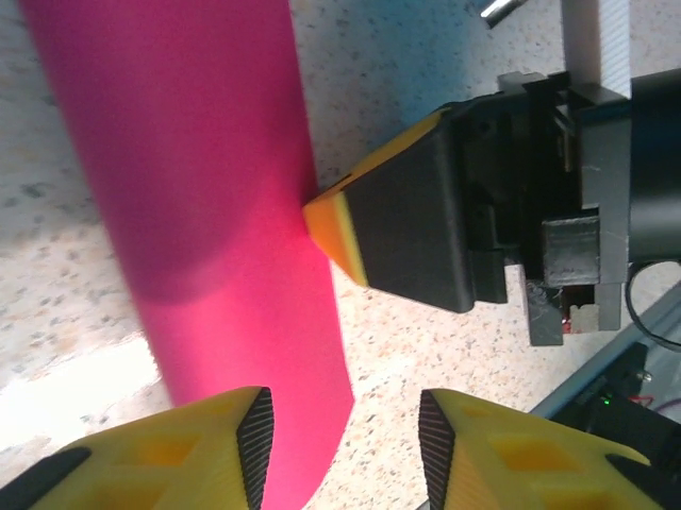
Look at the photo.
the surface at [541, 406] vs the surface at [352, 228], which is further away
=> The surface at [541, 406] is the farther one.
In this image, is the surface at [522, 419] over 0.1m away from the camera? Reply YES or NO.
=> NO
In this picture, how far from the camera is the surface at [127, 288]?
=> Roughly 0.139m from the viewpoint.
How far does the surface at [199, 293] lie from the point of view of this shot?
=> Close to 0.139m.
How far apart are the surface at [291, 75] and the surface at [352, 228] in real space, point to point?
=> I get 0.062m.
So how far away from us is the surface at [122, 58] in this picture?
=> I'd say 0.112m.
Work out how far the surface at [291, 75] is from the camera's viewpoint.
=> It's about 0.150m away.
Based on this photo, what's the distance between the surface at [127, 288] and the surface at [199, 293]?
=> I'd say 0.025m.
